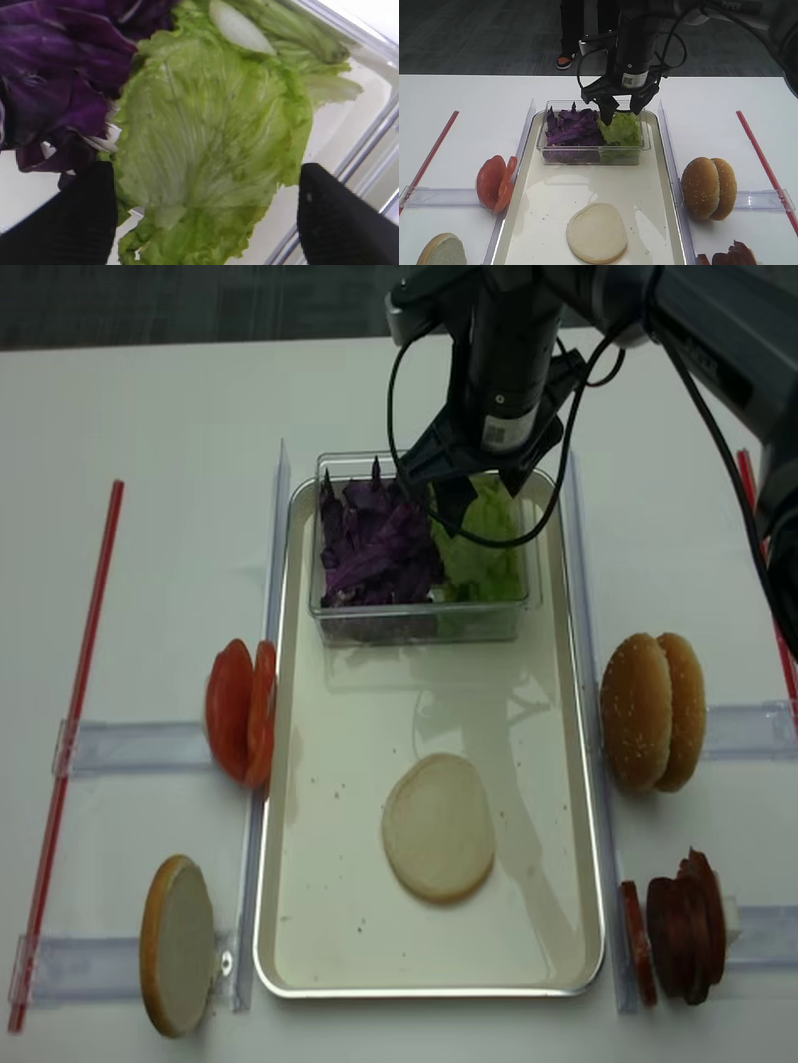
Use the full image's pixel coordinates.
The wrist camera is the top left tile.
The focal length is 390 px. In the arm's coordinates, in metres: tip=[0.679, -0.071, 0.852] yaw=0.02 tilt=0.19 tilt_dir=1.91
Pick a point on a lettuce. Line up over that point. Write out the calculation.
Lettuce: pixel (210, 145)
Going straight down, the gripper lands at: (211, 150)
Error right in the image ≈ -0.001 m
Error up in the image ≈ 0.002 m
Image right, in the arm's axes = (cos(yaw), sin(yaw)) = (cos(0.02), sin(0.02)) = (1.000, 0.020)
Image up, in the arm's axes = (-sin(yaw), cos(yaw)) = (-0.020, 1.000)
Move = error right · image right + error up · image up = -0.001 · (1.000, 0.020) + 0.002 · (-0.020, 1.000) = (-0.001, 0.002) m
Goal = tip + move = (0.679, -0.071) + (-0.001, 0.002) = (0.678, -0.069) m
Length of the move = √((-0.001)² + 0.002²) = 0.002 m
Already lined up (within 0.02 m)? 0.002 < 0.02, so yes
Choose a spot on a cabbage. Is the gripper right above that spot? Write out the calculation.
Cabbage: pixel (38, 25)
Going straight down, the gripper lands at: (211, 150)
Error right in the image ≈ -0.066 m
Error up in the image ≈ 0.048 m
Image right, in the arm's axes = (cos(yaw), sin(yaw)) = (cos(0.02), sin(0.02)) = (1.000, 0.020)
Image up, in the arm's axes = (-sin(yaw), cos(yaw)) = (-0.020, 1.000)
Move = error right · image right + error up · image up = -0.066 · (1.000, 0.020) + 0.048 · (-0.020, 1.000) = (-0.067, 0.047) m
Goal = tip + move = (0.679, -0.071) + (-0.067, 0.047) = (0.612, -0.024) m
Length of the move = √((-0.067)² + 0.047²) = 0.082 m
Lined up (within 0.02 m)? 0.082 ≥ 0.02, so no
